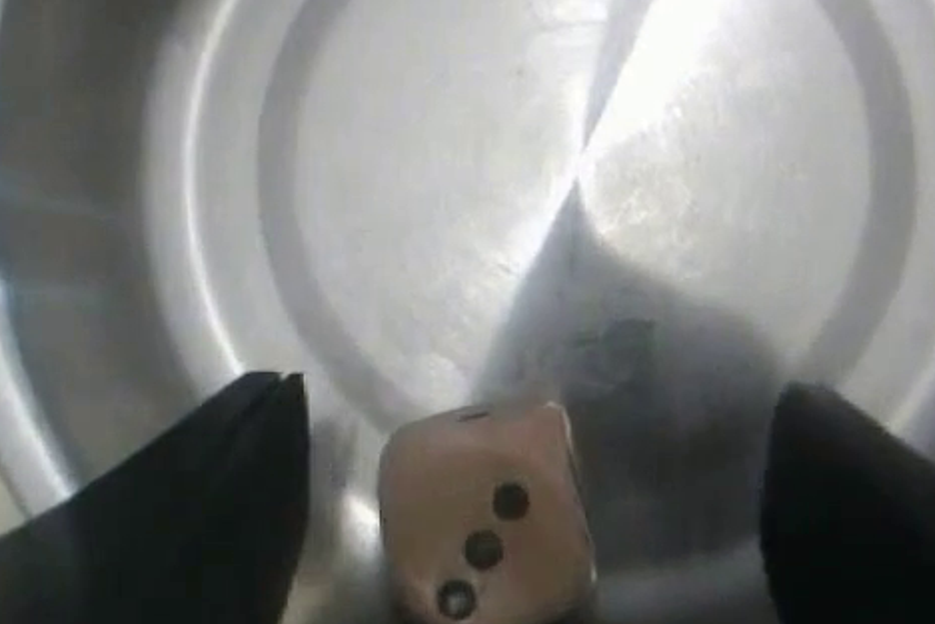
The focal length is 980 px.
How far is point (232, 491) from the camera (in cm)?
9.4
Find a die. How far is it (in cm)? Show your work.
Location: (484, 521)
Endpoints: (381, 542), (582, 505)
Size in the image = sqrt((582 - 381)**2 + (542 - 505)**2) = 204 px
Real size ~ 2.8 cm
Depth = focal length * real size / size in the image = 980 * 2.8 / 204 = 13.5 cm
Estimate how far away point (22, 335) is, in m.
0.132
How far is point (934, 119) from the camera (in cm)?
17.1
